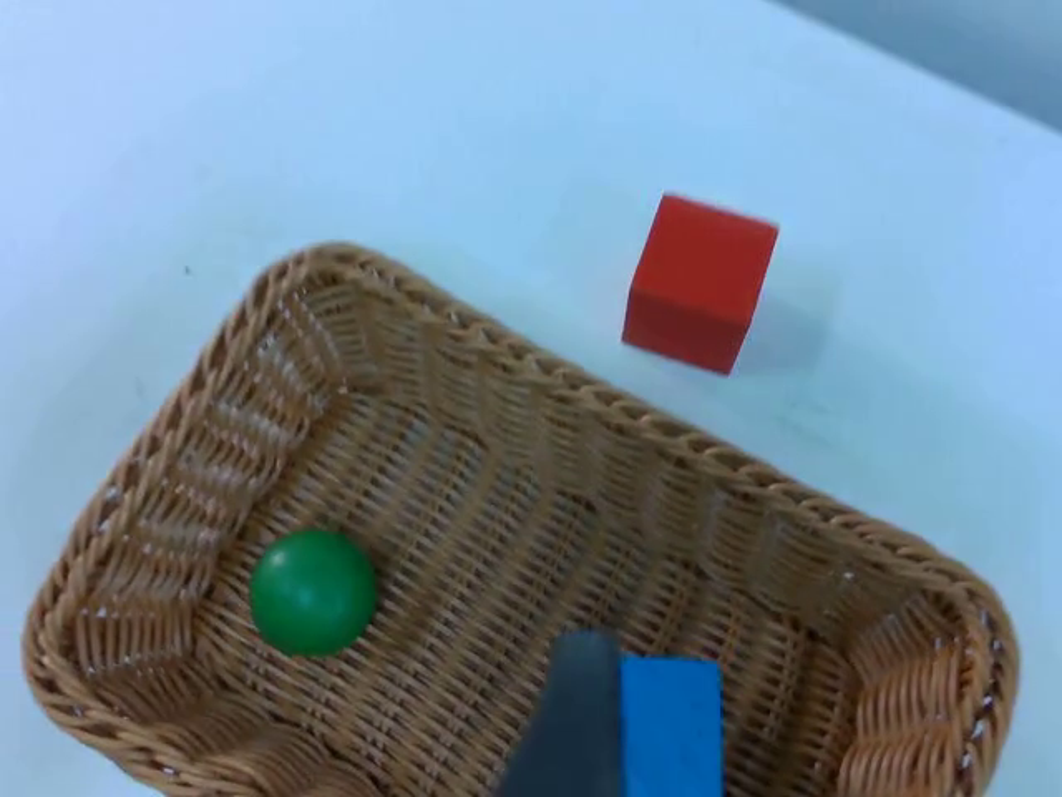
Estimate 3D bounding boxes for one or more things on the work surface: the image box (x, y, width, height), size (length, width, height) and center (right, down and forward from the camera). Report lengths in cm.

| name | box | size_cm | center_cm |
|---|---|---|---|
| red cube | [622, 194, 156, 180] | [5.0, 4.8, 4.8] | [6.8, -4.4, 42.2] |

